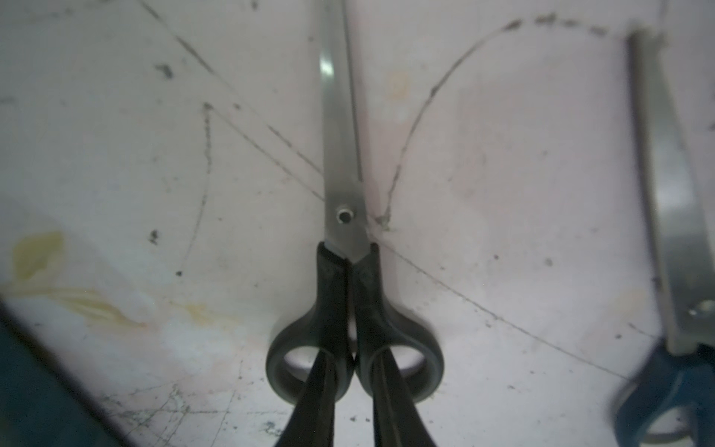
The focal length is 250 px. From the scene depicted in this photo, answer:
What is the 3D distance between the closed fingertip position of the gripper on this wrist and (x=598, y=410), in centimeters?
10.1

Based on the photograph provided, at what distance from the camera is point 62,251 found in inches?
2.98

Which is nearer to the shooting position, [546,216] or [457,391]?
[546,216]

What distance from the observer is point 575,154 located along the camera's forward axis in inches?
2.42

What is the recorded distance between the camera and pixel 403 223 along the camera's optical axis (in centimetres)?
7.0

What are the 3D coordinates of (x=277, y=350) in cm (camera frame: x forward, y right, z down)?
(8.5, -2.6, 4.2)

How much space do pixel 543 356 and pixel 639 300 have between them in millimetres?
33

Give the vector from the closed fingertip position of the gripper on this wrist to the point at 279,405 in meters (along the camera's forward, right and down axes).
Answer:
(0.008, -0.030, 0.022)

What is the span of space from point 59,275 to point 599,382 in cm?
19.0

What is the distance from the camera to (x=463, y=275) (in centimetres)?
7.6

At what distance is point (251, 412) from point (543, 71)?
0.477ft

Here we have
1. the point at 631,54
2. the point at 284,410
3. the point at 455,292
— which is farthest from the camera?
the point at 284,410

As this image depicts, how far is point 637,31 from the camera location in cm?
5.1

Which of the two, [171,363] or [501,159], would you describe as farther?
[171,363]

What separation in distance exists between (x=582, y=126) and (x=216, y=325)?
0.118 metres

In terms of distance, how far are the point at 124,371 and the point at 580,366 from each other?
0.171m

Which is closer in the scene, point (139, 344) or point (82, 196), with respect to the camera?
point (82, 196)

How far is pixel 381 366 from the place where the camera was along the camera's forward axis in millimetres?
73

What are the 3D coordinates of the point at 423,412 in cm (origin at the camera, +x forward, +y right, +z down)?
(10.3, 2.9, 7.5)

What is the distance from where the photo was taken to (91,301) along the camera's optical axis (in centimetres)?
8.3

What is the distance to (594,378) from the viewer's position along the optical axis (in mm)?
93

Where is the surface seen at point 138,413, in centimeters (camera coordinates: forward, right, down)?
(10.8, -9.2, 7.9)

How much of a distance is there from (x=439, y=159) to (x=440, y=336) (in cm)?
5.7

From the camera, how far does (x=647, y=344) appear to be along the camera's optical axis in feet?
0.280

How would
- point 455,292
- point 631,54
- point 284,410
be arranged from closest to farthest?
point 631,54 < point 455,292 < point 284,410

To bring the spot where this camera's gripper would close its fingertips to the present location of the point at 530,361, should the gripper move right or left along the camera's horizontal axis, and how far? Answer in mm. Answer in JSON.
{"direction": "right", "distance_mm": 64}

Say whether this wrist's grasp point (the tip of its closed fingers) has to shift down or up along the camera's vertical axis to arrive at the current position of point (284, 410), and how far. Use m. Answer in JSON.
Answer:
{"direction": "down", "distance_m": 0.025}
